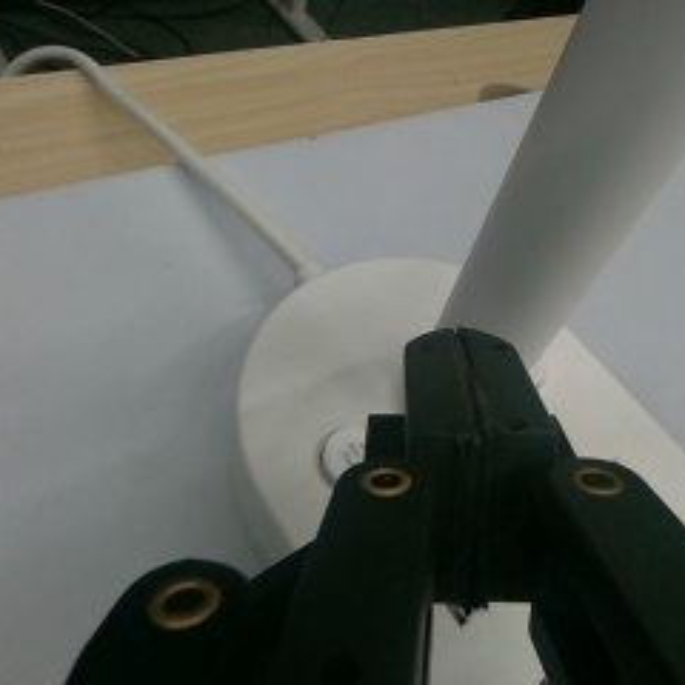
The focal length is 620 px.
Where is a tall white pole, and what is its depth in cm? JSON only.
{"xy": [660, 55], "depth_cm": 7.2}
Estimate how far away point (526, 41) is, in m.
0.39
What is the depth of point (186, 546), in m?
0.15
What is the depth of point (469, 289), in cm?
9.6
